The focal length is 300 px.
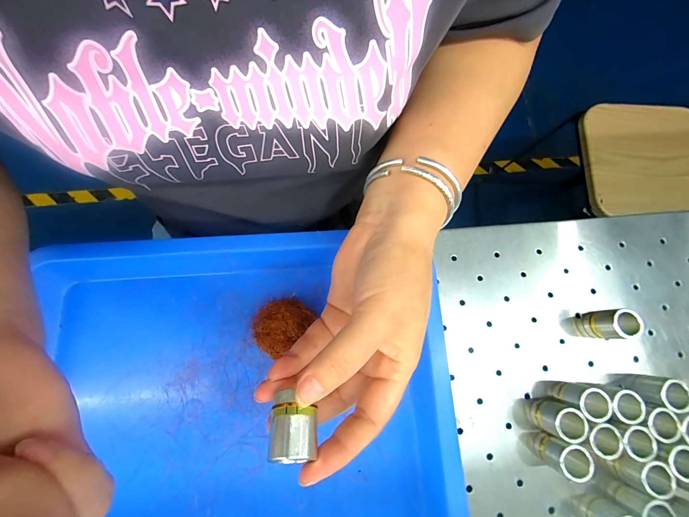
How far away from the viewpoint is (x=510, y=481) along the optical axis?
0.756ft

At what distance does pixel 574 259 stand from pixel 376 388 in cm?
23.1

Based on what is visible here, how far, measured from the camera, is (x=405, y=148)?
0.205m

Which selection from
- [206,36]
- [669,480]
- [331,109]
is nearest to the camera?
[206,36]

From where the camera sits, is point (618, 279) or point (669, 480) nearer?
point (669, 480)

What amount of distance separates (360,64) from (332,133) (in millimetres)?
39

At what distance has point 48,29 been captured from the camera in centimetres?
12.9

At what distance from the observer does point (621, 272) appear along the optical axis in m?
0.270

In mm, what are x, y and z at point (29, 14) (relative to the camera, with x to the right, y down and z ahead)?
(-129, -100, 124)

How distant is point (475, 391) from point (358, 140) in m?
0.214

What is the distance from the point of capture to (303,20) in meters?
0.144

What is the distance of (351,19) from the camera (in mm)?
144

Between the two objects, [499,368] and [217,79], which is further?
[499,368]

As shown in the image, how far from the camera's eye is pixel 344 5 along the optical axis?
14.0cm

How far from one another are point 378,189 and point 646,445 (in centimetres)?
25.7

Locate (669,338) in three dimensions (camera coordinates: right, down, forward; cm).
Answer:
(27.7, 6.8, 25.8)

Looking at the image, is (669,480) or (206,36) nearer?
(206,36)

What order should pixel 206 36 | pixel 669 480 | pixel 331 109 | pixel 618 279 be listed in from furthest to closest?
pixel 618 279 > pixel 669 480 > pixel 331 109 > pixel 206 36

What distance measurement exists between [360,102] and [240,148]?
0.250ft

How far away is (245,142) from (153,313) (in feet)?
0.536

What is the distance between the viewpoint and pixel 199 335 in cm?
24.8

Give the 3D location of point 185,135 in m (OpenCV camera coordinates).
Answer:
(-0.090, -0.070, 0.172)

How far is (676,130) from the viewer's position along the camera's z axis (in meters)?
0.628
